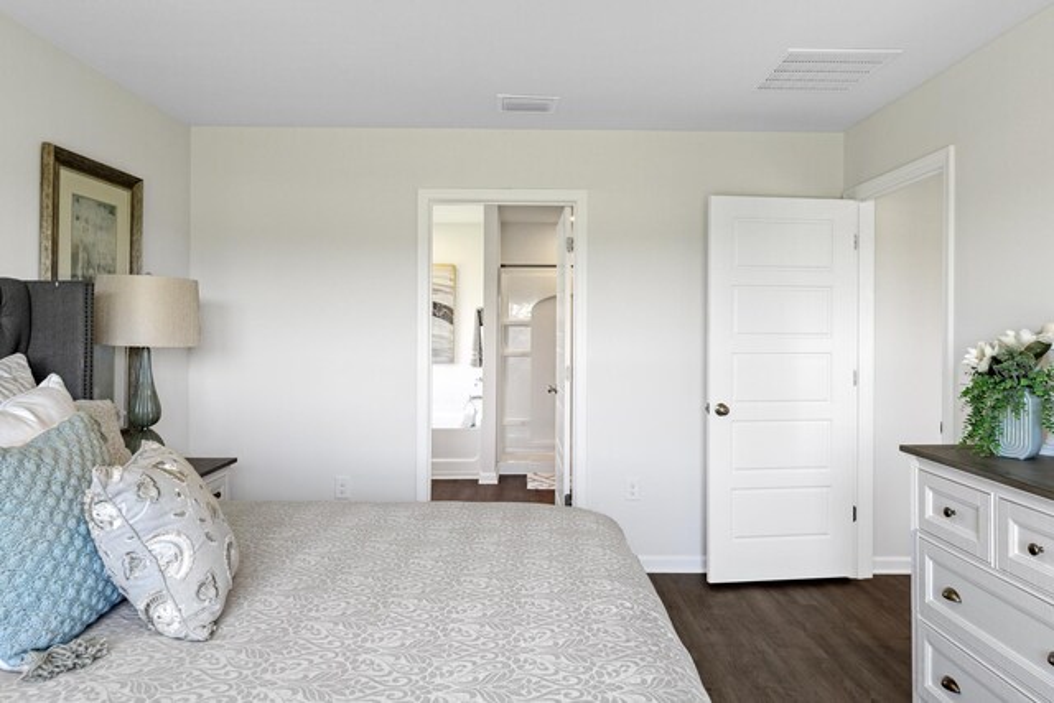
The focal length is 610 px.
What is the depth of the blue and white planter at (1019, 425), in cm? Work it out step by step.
Opposite edges: (1027, 390), (1018, 459)
Actual size ≈ 21.5 cm
Size in pixels = √((1027 - 1018)² + (459 - 390)²) = 70 px
Distance from the camera = focal length · actual size / size in pixels = 610 · 21.5 / 70 = 187.4 cm
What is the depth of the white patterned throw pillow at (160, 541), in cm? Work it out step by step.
Opposite edges: (115, 466), (207, 640)
Actual size ≈ 37.6 cm
Size in pixels = √((207 - 115)² + (640 - 466)²) = 197 px
Distance from the camera = focal length · actual size / size in pixels = 610 · 37.6 / 197 = 116.4 cm
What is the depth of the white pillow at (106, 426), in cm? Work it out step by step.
Opposite edges: (81, 399), (123, 463)
Actual size ≈ 23.0 cm
Size in pixels = √((123 - 81)² + (463 - 399)²) = 77 px
Distance from the camera = focal length · actual size / size in pixels = 610 · 23.0 / 77 = 182.2 cm
